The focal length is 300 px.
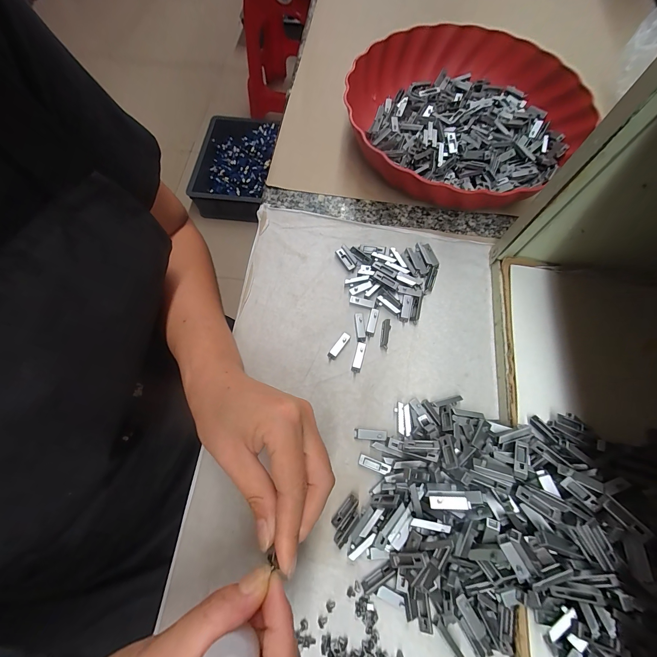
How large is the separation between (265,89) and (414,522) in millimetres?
1554

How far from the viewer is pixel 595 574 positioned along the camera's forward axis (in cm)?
16.3

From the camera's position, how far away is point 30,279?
152 millimetres

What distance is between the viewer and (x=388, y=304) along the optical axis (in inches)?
10.57

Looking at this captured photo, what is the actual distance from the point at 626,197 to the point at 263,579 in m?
0.308

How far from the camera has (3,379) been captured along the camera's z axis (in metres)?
0.146

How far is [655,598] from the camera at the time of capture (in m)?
0.158

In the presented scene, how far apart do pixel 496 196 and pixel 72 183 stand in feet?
0.987

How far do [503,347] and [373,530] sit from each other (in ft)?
0.572

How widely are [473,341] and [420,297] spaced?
59 mm

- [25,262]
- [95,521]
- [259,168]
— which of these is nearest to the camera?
[25,262]

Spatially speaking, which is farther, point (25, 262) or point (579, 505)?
point (579, 505)

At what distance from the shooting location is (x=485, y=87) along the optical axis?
34.9 centimetres

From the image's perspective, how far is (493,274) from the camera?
283 millimetres

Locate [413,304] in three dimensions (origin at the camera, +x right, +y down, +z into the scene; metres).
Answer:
(0.078, -0.021, 0.272)

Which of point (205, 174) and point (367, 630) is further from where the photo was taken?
point (205, 174)

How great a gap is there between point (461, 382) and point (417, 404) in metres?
0.044

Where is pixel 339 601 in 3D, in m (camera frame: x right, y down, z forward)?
(0.008, 0.180, 0.197)

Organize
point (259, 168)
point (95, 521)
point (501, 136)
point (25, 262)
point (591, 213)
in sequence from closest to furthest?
point (25, 262), point (591, 213), point (95, 521), point (501, 136), point (259, 168)

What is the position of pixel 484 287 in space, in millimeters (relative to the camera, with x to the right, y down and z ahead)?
(147, -39, 282)

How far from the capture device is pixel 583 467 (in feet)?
0.627

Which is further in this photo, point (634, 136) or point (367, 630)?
point (367, 630)

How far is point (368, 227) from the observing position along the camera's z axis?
0.986 ft
